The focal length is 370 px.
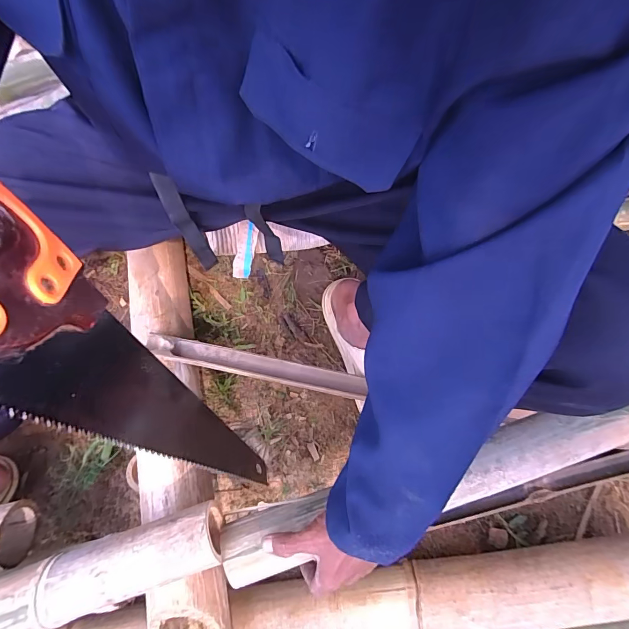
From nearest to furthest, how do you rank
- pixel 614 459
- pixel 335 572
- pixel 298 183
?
pixel 298 183 < pixel 335 572 < pixel 614 459

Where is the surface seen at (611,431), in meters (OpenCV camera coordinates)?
(0.342, 0.133, 0.422)

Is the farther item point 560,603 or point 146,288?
point 146,288

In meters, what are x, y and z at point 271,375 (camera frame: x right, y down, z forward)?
(-0.061, 0.084, 0.535)

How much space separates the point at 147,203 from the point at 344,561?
0.44m

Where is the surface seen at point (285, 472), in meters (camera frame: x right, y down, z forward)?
(-0.045, 0.244, 0.593)

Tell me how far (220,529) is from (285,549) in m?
0.10

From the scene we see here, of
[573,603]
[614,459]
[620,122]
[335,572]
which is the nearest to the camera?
[620,122]

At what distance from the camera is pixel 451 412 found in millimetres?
243

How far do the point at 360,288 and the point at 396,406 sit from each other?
0.28 metres

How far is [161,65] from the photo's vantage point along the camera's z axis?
0.703ft

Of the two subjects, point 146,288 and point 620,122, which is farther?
point 146,288

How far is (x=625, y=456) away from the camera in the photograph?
55.2cm

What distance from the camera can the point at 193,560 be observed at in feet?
1.28

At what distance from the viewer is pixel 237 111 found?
25.8cm

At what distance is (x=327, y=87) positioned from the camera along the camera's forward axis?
201 millimetres

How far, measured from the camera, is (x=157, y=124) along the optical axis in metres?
0.24

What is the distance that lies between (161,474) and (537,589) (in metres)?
0.48

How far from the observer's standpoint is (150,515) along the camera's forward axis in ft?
1.54

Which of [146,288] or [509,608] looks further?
[146,288]

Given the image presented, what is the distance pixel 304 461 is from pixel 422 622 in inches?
9.57

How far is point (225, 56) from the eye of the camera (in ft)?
0.74

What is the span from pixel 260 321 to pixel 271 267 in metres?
0.10
